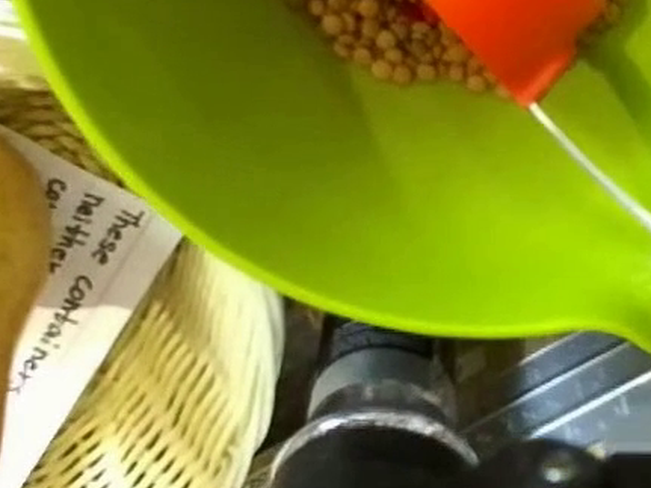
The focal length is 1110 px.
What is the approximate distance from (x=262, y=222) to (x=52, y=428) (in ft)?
0.463

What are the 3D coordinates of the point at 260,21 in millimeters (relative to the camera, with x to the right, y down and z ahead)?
(-15, -55, 287)

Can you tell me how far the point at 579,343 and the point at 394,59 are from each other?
0.095 metres

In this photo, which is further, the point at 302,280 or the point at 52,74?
the point at 302,280

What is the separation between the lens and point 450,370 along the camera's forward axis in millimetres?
303

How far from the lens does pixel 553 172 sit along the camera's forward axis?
0.928 ft

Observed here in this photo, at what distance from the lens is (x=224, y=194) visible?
0.849 feet

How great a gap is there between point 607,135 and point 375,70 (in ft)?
0.209

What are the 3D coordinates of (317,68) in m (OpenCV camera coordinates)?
(-0.001, -0.045, 0.295)

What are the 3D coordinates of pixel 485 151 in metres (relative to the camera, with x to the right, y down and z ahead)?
(0.042, -0.024, 0.292)

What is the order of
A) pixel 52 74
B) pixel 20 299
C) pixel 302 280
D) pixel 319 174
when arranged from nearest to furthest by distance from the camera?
pixel 52 74 < pixel 302 280 < pixel 319 174 < pixel 20 299

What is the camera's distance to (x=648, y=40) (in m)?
0.284

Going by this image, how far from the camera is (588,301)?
255 millimetres

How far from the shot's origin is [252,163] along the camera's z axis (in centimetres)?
26.9

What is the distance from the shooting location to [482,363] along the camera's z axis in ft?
1.105

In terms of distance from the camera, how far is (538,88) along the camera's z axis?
0.251 metres

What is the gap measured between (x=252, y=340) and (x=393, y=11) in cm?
9.5

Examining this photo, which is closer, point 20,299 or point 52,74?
point 52,74

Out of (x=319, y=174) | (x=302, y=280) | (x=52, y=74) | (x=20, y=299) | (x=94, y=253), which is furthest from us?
(x=94, y=253)

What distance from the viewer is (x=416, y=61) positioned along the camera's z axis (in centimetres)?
29.8

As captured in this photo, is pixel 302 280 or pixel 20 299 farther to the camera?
pixel 20 299

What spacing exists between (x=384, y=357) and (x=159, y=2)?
0.326 ft

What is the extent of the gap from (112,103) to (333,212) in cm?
5.7
